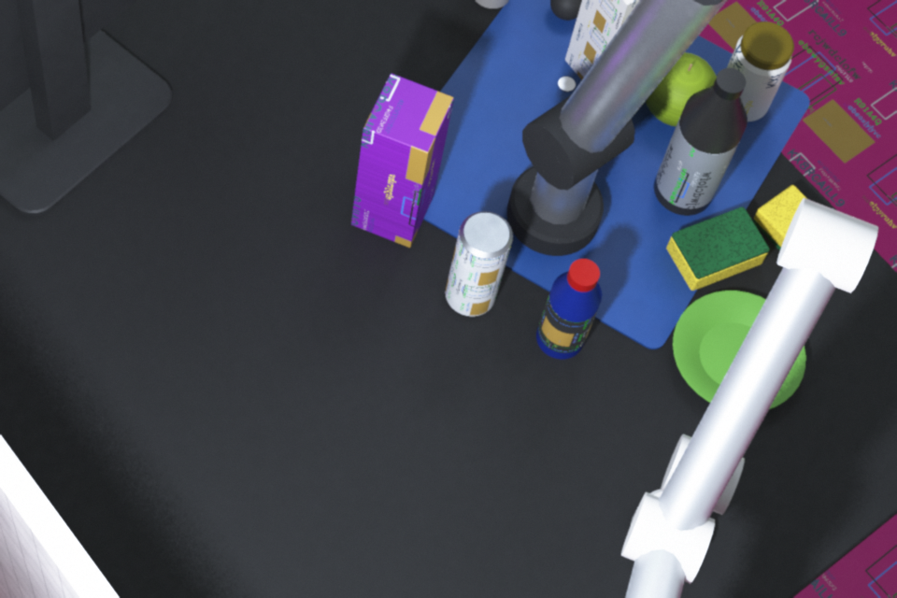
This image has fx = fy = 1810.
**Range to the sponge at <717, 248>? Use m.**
1.92 m

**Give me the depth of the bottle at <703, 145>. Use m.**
1.85 m

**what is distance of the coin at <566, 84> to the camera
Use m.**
2.03 m

